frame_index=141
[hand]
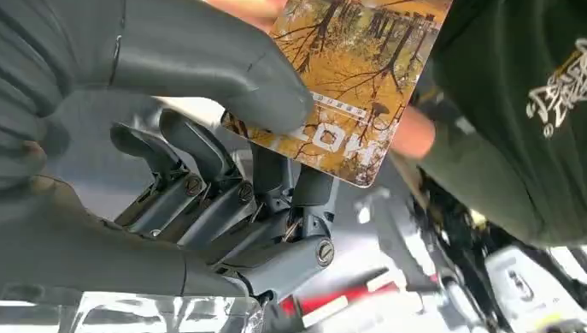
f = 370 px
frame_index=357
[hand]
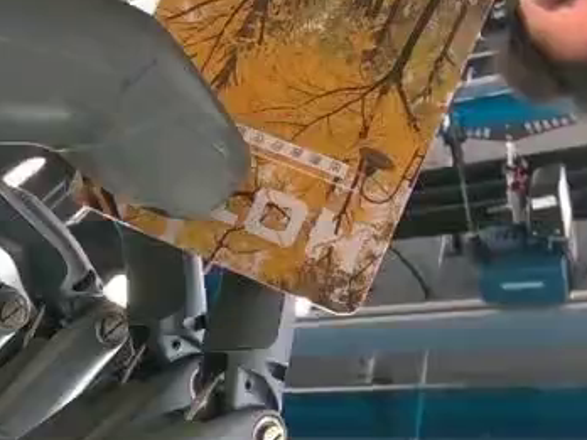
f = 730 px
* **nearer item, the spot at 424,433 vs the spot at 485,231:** the spot at 485,231
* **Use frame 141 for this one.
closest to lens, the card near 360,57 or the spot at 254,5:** the card near 360,57
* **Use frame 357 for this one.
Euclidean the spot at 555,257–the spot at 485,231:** 22.0 centimetres
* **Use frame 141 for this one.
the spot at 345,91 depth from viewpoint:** 13.0 centimetres
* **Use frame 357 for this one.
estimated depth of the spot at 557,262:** 223.0 centimetres
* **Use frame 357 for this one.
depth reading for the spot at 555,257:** 223.1 centimetres
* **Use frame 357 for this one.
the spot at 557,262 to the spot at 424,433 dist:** 86.8 centimetres
